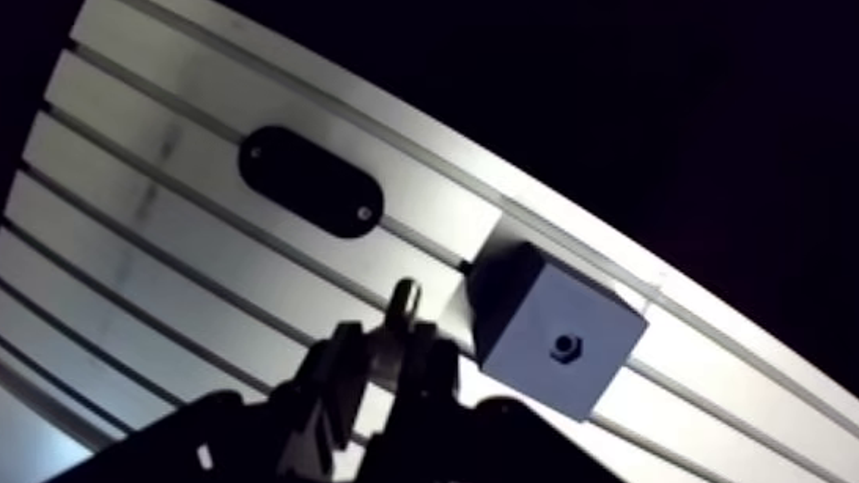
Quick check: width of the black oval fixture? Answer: Something like 4.4 cm.
